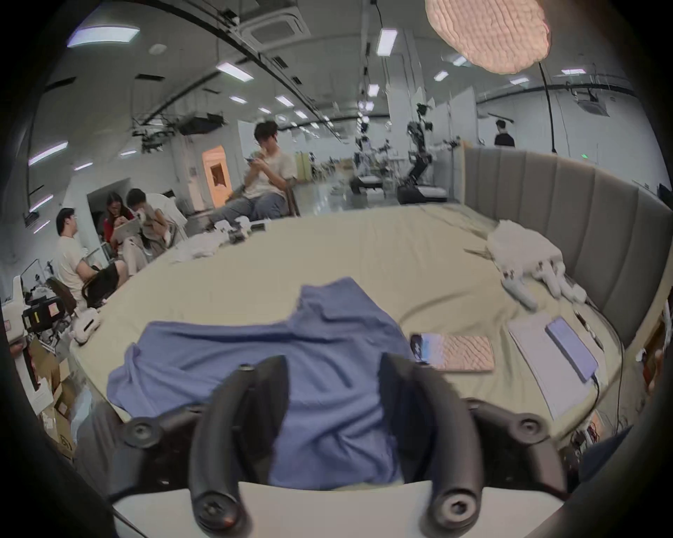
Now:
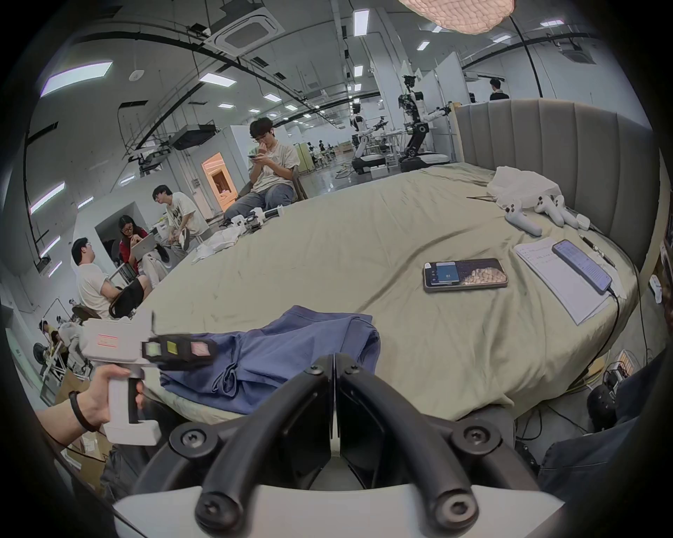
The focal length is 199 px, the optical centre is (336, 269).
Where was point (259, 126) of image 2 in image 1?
[263, 130]
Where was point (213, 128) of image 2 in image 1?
[221, 120]
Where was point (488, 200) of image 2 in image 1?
[486, 257]
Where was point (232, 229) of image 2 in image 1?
[214, 236]
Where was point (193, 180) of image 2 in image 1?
[191, 168]
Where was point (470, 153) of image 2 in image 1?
[472, 197]
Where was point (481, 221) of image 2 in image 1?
[477, 284]
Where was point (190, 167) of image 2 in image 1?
[191, 154]
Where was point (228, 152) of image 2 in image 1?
[230, 147]
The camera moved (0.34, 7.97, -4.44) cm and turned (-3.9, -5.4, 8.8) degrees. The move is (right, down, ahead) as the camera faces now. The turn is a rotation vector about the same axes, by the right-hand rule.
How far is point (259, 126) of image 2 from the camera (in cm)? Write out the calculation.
Same point in image 1: (263, 130)
Lens distortion: too large to triangulate
Depth: about 135.4 cm
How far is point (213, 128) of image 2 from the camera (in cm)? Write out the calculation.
Same point in image 1: (221, 120)
Lens distortion: too large to triangulate
Depth: about 524.5 cm
